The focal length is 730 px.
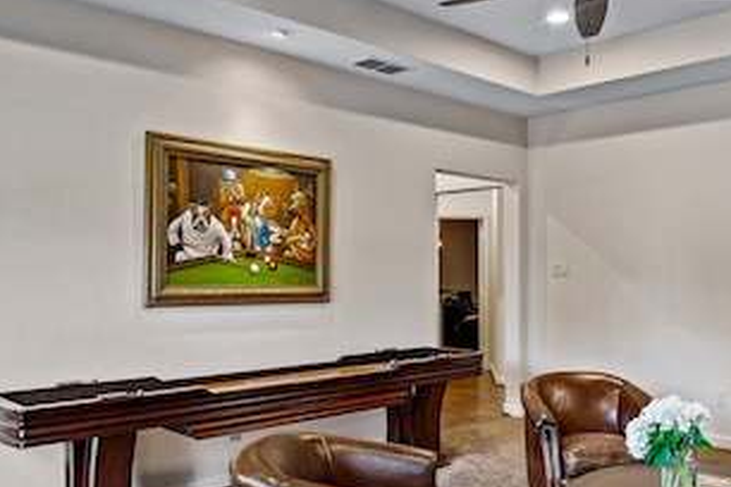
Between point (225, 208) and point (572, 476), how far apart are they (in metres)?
2.70

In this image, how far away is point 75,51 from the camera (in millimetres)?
4361

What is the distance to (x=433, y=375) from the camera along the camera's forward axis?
4.99m

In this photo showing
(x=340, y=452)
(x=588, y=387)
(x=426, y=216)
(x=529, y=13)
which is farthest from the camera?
(x=426, y=216)

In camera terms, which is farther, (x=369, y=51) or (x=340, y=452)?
(x=369, y=51)

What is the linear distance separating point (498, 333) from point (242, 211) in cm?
517

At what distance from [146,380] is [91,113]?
1536mm

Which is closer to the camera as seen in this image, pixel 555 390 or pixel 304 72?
pixel 555 390

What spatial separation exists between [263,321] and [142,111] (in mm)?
1511

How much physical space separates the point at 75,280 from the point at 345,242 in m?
1.87

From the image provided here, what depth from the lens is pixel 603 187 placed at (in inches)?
245

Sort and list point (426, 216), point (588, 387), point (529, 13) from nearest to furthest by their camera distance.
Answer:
point (588, 387), point (529, 13), point (426, 216)

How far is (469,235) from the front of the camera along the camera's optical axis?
39.0 feet

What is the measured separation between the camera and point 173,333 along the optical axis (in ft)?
15.2

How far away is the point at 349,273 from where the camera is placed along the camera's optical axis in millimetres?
5505

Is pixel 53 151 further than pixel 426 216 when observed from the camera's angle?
No

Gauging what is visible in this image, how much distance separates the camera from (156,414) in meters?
3.87

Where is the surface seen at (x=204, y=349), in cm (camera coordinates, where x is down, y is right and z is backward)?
(67, -97, -474)

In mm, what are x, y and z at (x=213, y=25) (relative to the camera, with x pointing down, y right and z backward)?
(-1318, -878, -4644)

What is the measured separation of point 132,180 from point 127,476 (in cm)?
167

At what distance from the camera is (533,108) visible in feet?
21.3

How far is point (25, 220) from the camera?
4.16m

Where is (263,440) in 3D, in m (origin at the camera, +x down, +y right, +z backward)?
(0.73, -0.36, -2.78)
